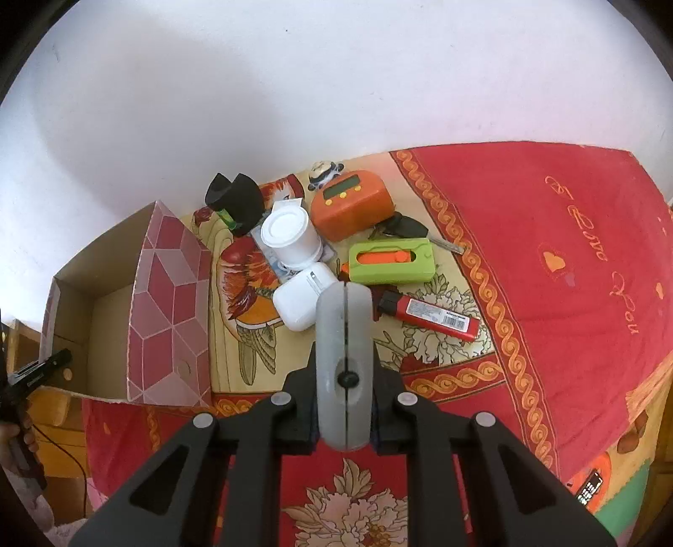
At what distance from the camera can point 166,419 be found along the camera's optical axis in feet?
0.664

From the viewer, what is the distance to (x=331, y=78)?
197 mm

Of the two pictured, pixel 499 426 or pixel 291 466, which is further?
pixel 291 466

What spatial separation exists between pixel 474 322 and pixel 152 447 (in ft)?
1.164

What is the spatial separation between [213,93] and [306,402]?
0.269 metres

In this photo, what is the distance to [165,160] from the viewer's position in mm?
227

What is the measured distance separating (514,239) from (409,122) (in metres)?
0.175

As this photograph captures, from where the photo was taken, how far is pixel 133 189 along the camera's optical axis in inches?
9.46

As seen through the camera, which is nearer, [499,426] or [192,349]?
[499,426]

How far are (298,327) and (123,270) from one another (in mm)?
253

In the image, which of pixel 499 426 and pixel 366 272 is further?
pixel 366 272

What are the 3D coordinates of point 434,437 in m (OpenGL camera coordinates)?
(0.026, -0.045, -0.062)

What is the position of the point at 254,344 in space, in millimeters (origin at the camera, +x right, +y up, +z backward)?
(-82, -58, -227)

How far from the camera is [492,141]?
28.2 cm

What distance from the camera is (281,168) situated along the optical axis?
0.289 metres

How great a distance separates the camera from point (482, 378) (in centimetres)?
17.6

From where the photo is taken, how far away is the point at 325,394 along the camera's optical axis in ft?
0.236

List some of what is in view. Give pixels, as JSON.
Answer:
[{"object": "red cloth", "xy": [547, 235]}, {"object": "grey remote control", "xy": [591, 487]}]
